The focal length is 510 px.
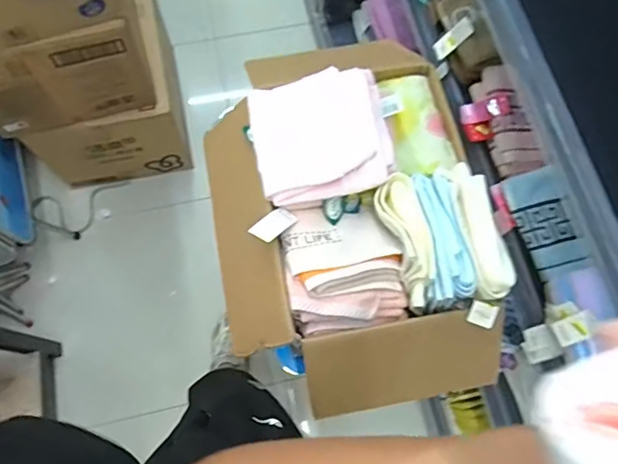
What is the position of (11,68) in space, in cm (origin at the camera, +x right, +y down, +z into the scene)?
(-63.3, -34.7, 107.8)

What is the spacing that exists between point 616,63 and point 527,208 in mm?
279

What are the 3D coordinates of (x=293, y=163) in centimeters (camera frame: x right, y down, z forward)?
(-2.3, -10.1, 74.4)

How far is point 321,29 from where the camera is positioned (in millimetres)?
1724

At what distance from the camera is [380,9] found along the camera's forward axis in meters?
1.239

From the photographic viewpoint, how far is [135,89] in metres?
1.259

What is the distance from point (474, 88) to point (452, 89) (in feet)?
0.146

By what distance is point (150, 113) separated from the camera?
1343mm

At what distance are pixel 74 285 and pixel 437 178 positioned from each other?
1182 millimetres

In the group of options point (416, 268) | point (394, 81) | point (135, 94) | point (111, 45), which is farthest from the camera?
point (135, 94)

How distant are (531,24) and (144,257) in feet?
3.921

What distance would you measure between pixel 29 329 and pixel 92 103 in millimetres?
682

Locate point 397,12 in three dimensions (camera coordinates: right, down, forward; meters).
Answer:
(0.205, -0.507, 1.174)

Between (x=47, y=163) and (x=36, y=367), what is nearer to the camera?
(x=36, y=367)

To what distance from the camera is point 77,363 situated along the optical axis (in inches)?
55.91

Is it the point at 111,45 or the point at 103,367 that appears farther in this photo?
the point at 103,367

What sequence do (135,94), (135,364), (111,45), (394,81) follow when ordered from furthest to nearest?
(135,364) > (135,94) > (111,45) > (394,81)

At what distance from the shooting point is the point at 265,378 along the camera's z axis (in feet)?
4.794

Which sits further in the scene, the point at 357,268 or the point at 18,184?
the point at 18,184

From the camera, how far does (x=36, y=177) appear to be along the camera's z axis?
5.108 ft

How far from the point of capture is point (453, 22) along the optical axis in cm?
93.3

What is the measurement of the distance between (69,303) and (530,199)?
127.2 centimetres

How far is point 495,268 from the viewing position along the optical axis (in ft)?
2.261
